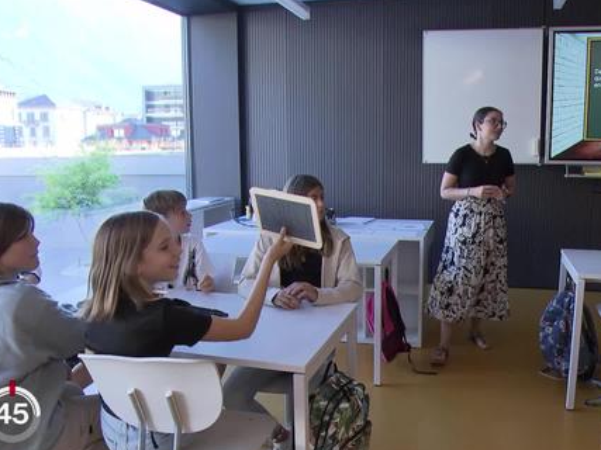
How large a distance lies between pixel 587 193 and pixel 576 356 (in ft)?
6.53

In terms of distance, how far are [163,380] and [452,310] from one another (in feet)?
6.40

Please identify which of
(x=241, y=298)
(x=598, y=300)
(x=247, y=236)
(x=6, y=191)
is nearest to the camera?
(x=241, y=298)

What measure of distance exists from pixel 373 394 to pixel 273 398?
0.46 metres

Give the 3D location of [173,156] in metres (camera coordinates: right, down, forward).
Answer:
(-0.92, -0.50, 4.27)

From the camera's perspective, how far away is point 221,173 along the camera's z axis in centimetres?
459

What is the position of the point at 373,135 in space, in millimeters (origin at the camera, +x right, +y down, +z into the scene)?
(565, -686, 4326)

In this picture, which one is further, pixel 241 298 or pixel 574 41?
pixel 574 41

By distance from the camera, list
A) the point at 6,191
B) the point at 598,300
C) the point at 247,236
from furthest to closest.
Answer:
1. the point at 598,300
2. the point at 247,236
3. the point at 6,191

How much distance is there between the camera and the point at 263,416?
1552 millimetres

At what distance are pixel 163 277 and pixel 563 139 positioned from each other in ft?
11.0

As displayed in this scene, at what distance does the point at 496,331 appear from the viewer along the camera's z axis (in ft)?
11.0

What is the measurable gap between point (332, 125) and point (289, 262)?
2612mm

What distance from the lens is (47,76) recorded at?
97.0 inches

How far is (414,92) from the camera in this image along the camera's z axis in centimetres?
417

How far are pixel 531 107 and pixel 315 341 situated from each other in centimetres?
305

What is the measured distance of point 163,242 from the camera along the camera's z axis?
1385mm

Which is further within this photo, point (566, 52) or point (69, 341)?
point (566, 52)

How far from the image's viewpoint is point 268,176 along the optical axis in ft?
15.2

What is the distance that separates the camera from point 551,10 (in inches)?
150

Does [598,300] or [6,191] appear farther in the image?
[598,300]

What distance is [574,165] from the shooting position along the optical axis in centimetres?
386

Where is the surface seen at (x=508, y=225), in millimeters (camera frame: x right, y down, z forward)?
(1553, 6, 4113)
